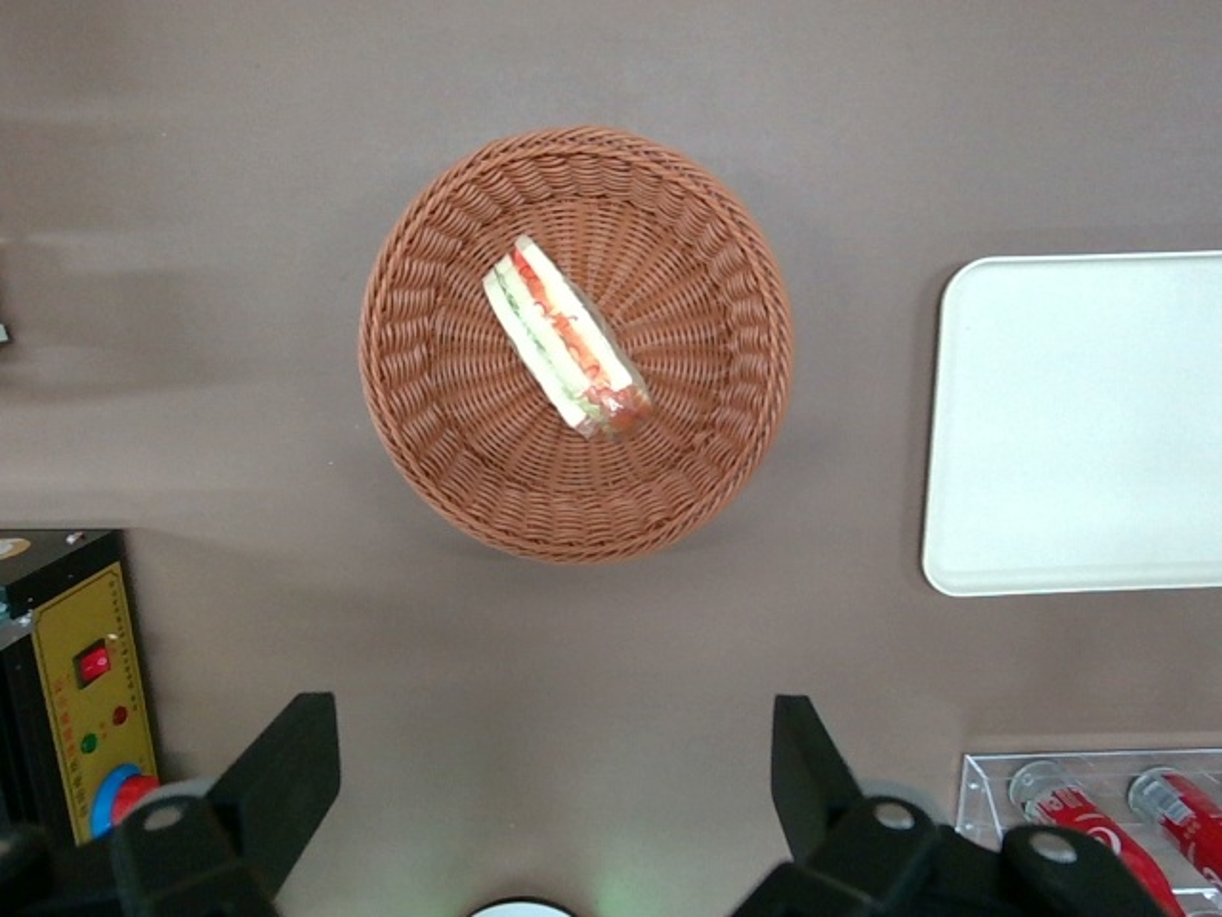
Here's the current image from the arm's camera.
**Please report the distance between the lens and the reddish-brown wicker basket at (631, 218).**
51.9 cm

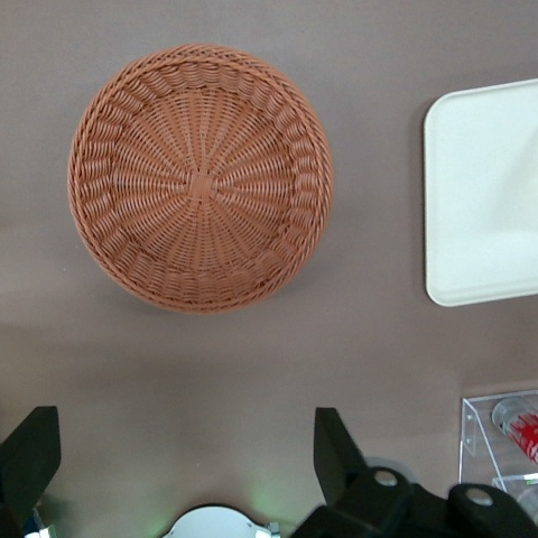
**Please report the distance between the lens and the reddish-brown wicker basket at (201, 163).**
51.4 cm

